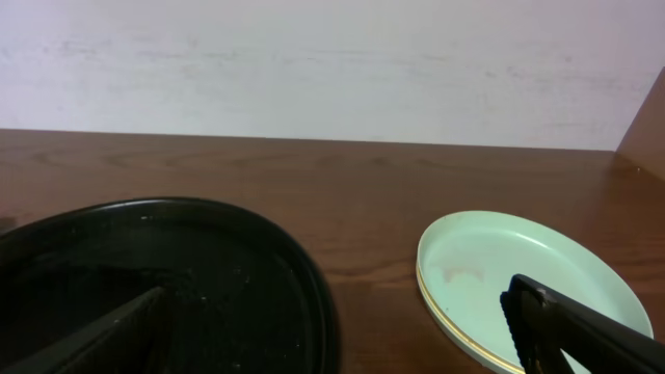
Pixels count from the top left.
Which has more distance from the camera: the spot at (617,252) or the spot at (138,60)?
the spot at (138,60)
Which has more distance from the camera: the spot at (103,119) or the spot at (152,169)?
the spot at (103,119)
Which has more distance from the camera: the spot at (330,118) or the spot at (336,210)?
the spot at (330,118)
